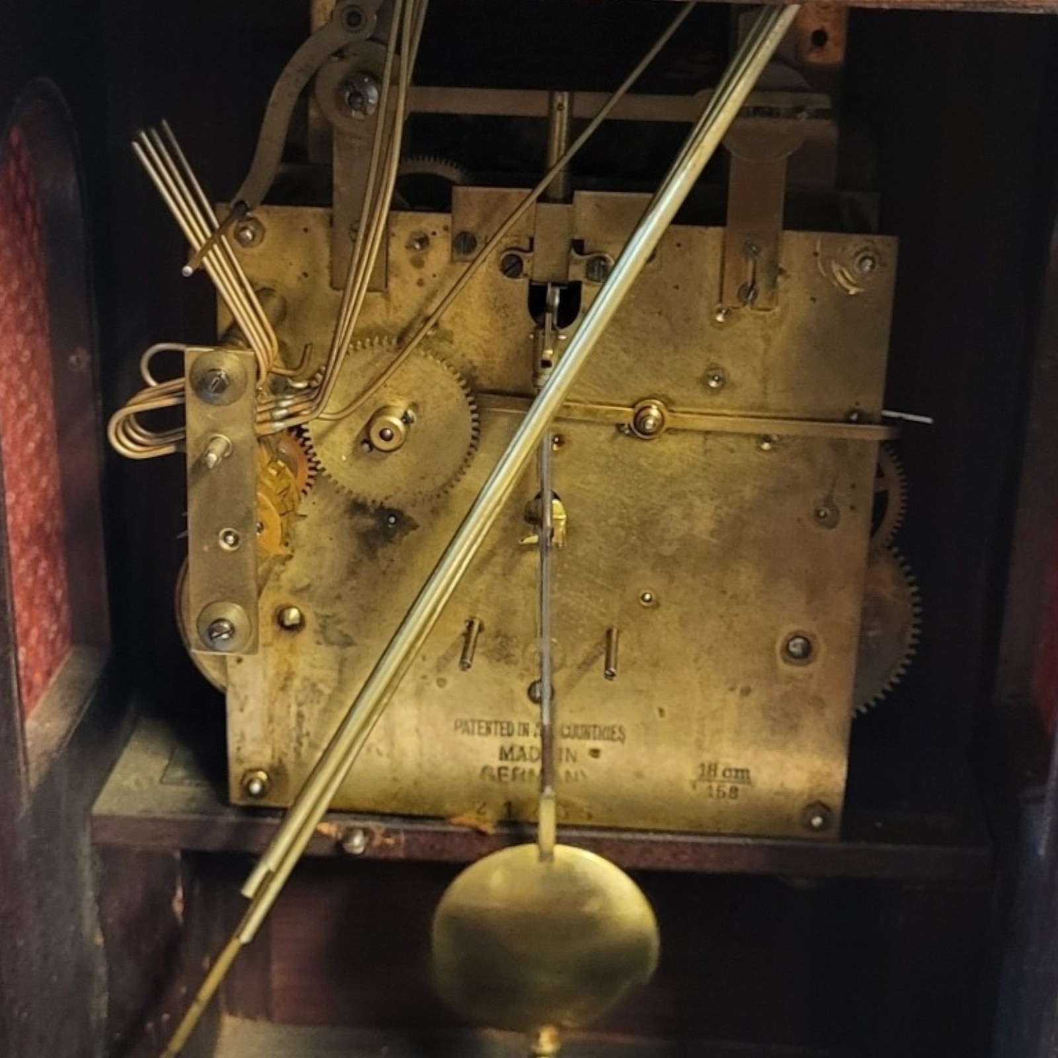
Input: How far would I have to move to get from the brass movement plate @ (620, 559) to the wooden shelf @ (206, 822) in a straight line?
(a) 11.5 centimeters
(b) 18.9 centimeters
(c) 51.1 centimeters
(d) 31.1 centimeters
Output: (a)
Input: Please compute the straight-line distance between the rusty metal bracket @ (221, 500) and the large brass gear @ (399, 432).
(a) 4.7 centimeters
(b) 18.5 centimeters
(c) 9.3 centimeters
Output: (a)
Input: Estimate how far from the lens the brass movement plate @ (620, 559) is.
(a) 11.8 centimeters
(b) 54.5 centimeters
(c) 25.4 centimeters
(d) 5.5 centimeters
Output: (b)
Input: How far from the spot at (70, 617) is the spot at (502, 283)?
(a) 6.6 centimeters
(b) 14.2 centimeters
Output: (b)
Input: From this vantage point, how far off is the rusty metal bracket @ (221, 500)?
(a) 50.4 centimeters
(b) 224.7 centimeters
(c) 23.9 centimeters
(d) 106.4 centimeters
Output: (a)
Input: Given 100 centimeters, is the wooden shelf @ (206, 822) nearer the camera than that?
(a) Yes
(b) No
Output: (a)
